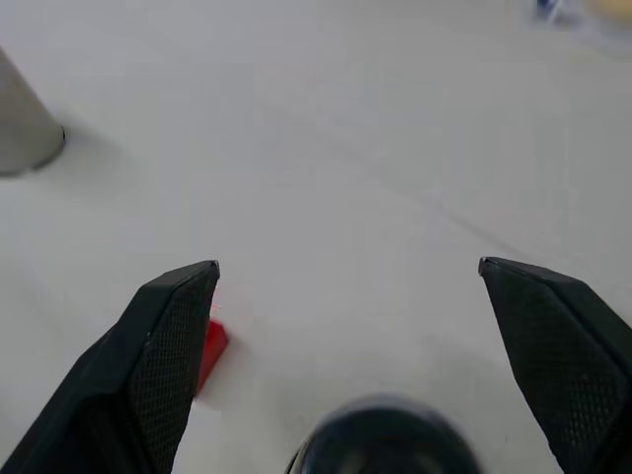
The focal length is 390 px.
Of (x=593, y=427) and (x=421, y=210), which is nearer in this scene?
(x=593, y=427)

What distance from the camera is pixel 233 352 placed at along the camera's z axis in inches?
7.13

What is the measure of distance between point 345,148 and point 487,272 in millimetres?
198

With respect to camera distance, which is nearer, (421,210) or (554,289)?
(554,289)

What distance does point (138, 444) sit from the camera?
6.1 centimetres

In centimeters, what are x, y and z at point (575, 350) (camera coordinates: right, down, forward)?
(4.6, 2.0, 6.7)

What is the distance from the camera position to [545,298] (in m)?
0.075

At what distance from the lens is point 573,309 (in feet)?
0.227

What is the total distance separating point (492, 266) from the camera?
0.098 m

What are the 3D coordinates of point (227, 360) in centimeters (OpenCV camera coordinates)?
(-3.8, 5.7, 17.8)

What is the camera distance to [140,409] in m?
0.061

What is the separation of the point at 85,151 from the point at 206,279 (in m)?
0.236

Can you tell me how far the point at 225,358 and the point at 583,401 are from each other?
0.477 ft

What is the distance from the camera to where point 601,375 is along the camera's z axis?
6.1 cm

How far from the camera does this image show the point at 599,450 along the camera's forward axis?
0.061m

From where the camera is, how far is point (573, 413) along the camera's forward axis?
0.067m

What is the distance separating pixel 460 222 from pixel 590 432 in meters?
0.189

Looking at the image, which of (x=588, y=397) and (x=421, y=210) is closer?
(x=588, y=397)

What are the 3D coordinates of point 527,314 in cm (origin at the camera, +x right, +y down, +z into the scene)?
(4.6, 1.6, 8.1)

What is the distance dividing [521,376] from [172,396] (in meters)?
0.072
